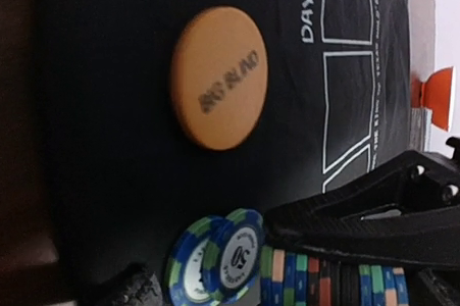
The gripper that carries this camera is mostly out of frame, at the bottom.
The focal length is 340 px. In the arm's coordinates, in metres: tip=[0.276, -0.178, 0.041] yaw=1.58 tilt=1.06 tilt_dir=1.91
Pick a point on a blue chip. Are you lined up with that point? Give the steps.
Blue chip: pixel (232, 260)
Where the gripper would land if it went straight down: (284, 293)
Offset right in the image ≈ 0.009 m, after correcting for the viewing angle (in raw pixels, the point is left of the landing spot)
Offset up in the image ≈ -0.002 m
Image right, in the arm's axes = (cos(yaw), sin(yaw)) = (cos(1.58), sin(1.58)) = (-0.009, 1.000)
Image up, in the arm's axes = (-sin(yaw), cos(yaw)) = (-1.000, -0.009)
Move = offset right × image right + offset up × image up = 0.009 × (-0.009, 1.000) + (-0.002) × (-1.000, -0.009) = (0.002, 0.009) m
New position = tip + move = (0.276, -0.178) + (0.002, 0.009) = (0.278, -0.169) m
Length of the move = √(0.002² + 0.009²) = 0.009 m
Lined up (within 0.02 m)? 0.009 < 0.02, so yes
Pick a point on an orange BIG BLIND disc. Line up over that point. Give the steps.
Orange BIG BLIND disc: pixel (220, 71)
Where the gripper would land if it went straight down: (284, 293)
Offset right in the image ≈ 0.012 m, after correcting for the viewing angle (in raw pixels, the point is left of the landing spot)
Offset up in the image ≈ 0.065 m
Image right, in the arm's axes = (cos(yaw), sin(yaw)) = (cos(1.58), sin(1.58)) = (-0.009, 1.000)
Image up, in the arm's axes = (-sin(yaw), cos(yaw)) = (-1.000, -0.009)
Move = offset right × image right + offset up × image up = 0.012 × (-0.009, 1.000) + 0.065 × (-1.000, -0.009) = (-0.065, 0.011) m
New position = tip + move = (0.276, -0.178) + (-0.065, 0.011) = (0.211, -0.167) m
Length of the move = √((-0.065)² + 0.011²) = 0.066 m
Already lined up (within 0.02 m)? 0.066 ≥ 0.02, so no
